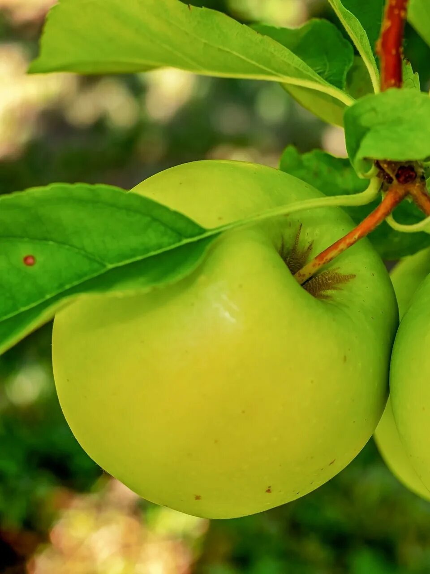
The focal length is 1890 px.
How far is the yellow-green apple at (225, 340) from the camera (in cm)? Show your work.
Endpoints: (225, 160), (225, 519)
Actual size ≈ 6.7 cm
Apparent size = 519 - 160 = 359 px
Depth = focal length × actual size / apparent size = 1890 × 6.7 / 359 = 35.3 cm
